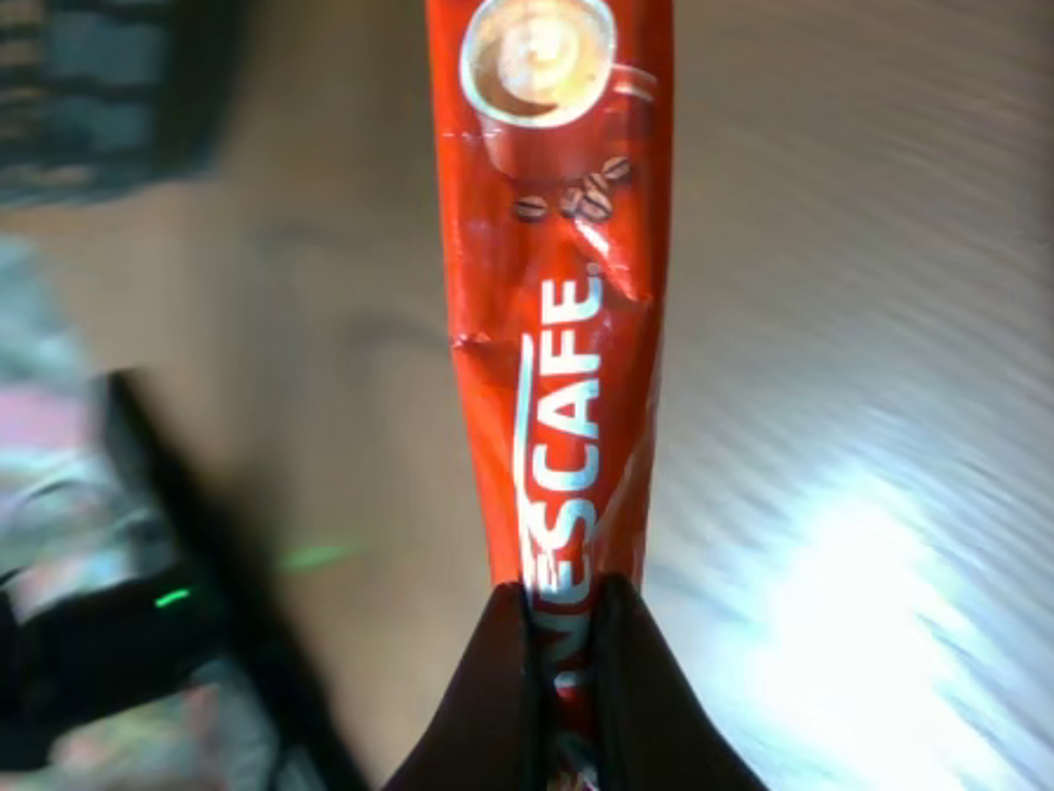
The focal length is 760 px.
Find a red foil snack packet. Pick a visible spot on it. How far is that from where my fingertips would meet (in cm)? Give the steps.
Where the fingertips would meet: at (548, 645), depth ≈ 9.5 cm
Red foil snack packet: at (548, 15), depth ≈ 7.8 cm
Forward = object depth - fingertip depth = 7.8 - 9.5 = -1.7 cm
Right of the fingertips ≈ 0.0 cm
Down from the fingertips ≈ -7.1 cm
Total distance = √(forward² + right² + down²) = √((-1.7)² + 0.0² + (-7.1)²) = 7.3 cm
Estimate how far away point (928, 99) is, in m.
0.159
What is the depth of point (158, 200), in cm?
46.9
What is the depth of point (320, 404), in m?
0.343
